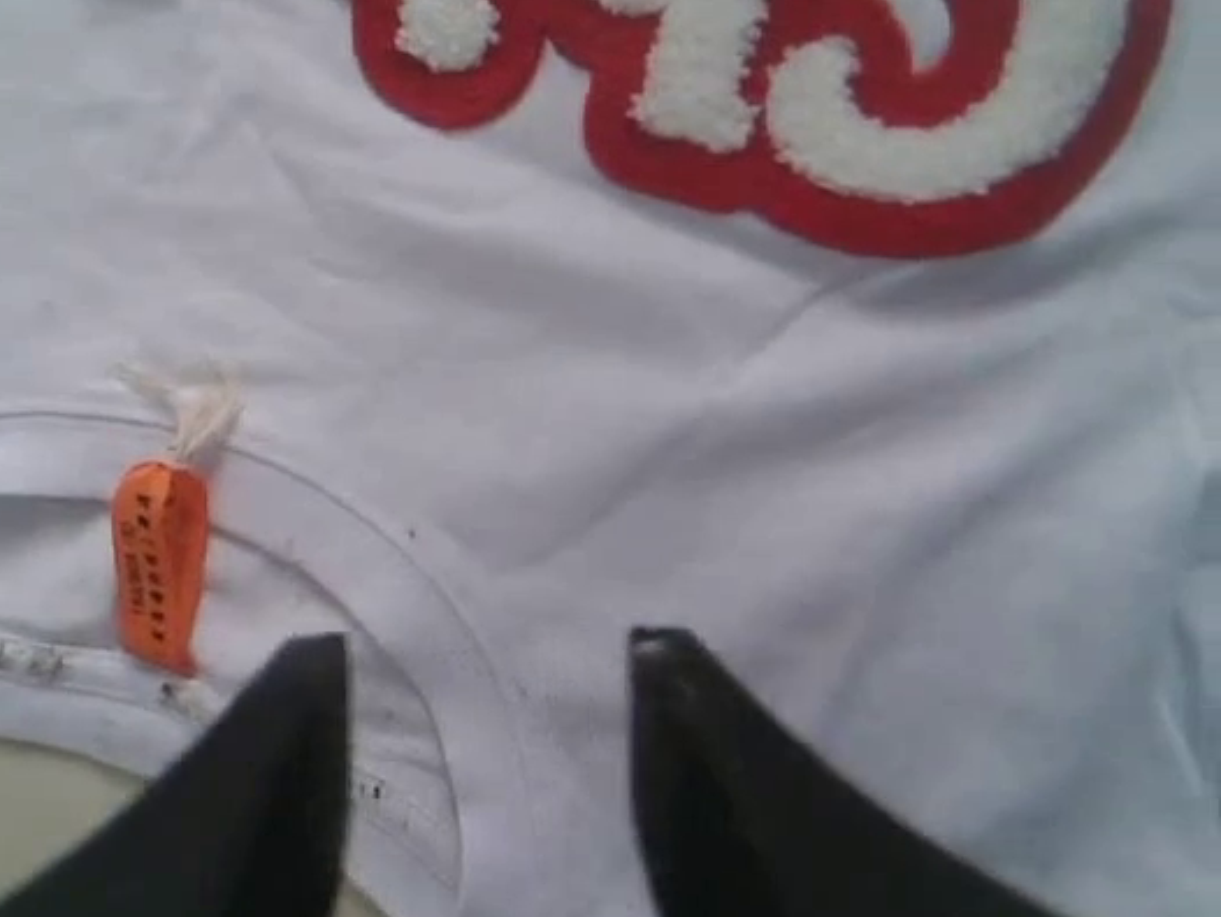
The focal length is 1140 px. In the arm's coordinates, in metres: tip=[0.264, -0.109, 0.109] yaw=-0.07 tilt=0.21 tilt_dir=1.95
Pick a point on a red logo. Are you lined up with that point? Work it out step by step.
Red logo: pixel (760, 82)
Spot straight below the gripper: (536, 465)
Gap right in the picture ≈ 0.044 m
Gap up in the picture ≈ 0.078 m
Picture right, in the arm's axes = (cos(yaw), sin(yaw)) = (cos(-0.07), sin(-0.07)) = (0.998, -0.070)
Picture up, in the arm's axes = (-sin(yaw), cos(yaw)) = (0.070, 0.998)
Move = gap right × picture right + gap up × picture up = 0.044 × (0.998, -0.070) + 0.078 × (0.070, 0.998) = (0.049, 0.075) m
Target = tip + move = (0.264, -0.109) + (0.049, 0.075) = (0.313, -0.034) m
Length of the move = √(0.049² + 0.075²) = 0.090 m
Lined up (within 0.02 m)? 0.090 ≥ 0.02, so no
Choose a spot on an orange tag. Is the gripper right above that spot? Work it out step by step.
Orange tag: pixel (161, 504)
Spot straight below the gripper: (536, 465)
Gap right in the picture ≈ -0.076 m
Gap up in the picture ≈ -0.006 m
Picture right, in the arm's axes = (cos(yaw), sin(yaw)) = (cos(-0.07), sin(-0.07)) = (0.998, -0.070)
Picture up, in the arm's axes = (-sin(yaw), cos(yaw)) = (0.070, 0.998)
Move = gap right × picture right + gap up × picture up = -0.076 × (0.998, -0.070) + (-0.006) × (0.070, 0.998) = (-0.076, -0.001) m
Target = tip + move = (0.264, -0.109) + (-0.076, -0.001) = (0.188, -0.110) m
Length of the move = √((-0.076)² + (-0.001)²) = 0.076 m
Lined up (within 0.02 m)? 0.076 ≥ 0.02, so no
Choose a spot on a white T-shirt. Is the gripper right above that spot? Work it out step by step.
White T-shirt: pixel (857, 407)
Spot straight below the gripper: (536, 465)
Gap right in the picture ≈ 0.065 m
Gap up in the picture ≈ 0.014 m
Picture right, in the arm's axes = (cos(yaw), sin(yaw)) = (cos(-0.07), sin(-0.07)) = (0.998, -0.070)
Picture up, in the arm's axes = (-sin(yaw), cos(yaw)) = (0.070, 0.998)
Move = gap right × picture right + gap up × picture up = 0.065 × (0.998, -0.070) + 0.014 × (0.070, 0.998) = (0.066, 0.009) m
Target = tip + move = (0.264, -0.109) + (0.066, 0.009) = (0.330, -0.100) m
Length of the move = √(0.066² + 0.009²) = 0.067 m
Lined up (within 0.02 m)? 0.067 ≥ 0.02, so no
